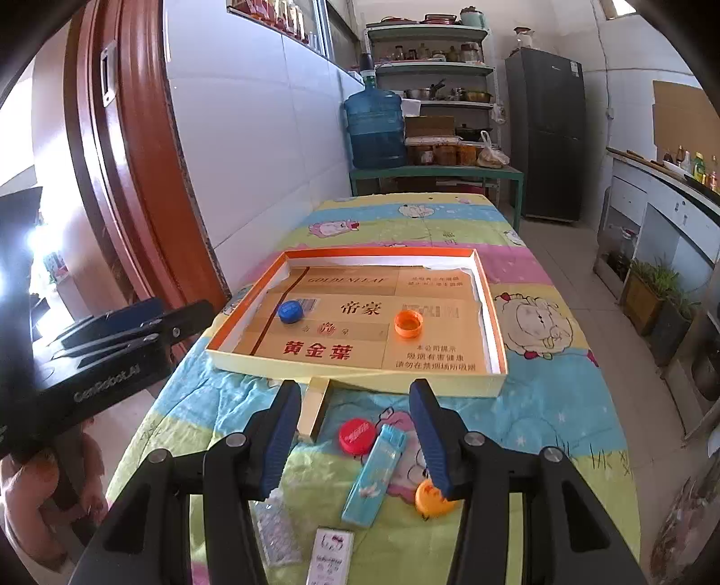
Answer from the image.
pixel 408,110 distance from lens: 119.1cm
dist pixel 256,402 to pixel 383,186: 195.6cm
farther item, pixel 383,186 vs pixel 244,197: Pixel 383,186
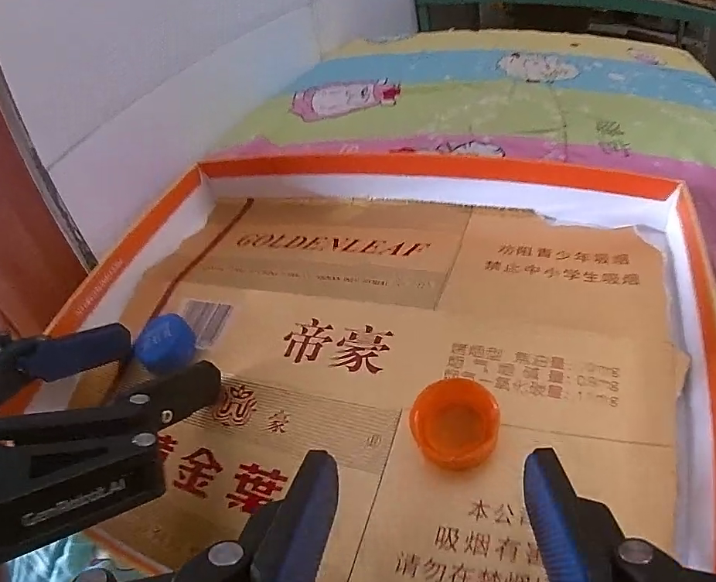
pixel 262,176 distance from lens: 29.9cm
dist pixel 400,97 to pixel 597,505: 39.8cm
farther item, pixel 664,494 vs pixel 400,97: Pixel 400,97
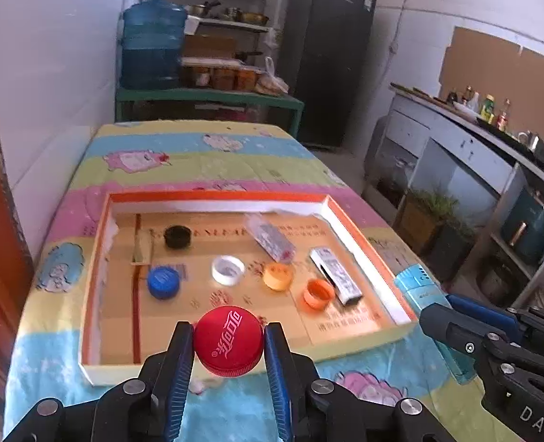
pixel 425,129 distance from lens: 131.6cm
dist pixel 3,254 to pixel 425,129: 162.2cm
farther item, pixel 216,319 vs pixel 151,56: Pixel 151,56
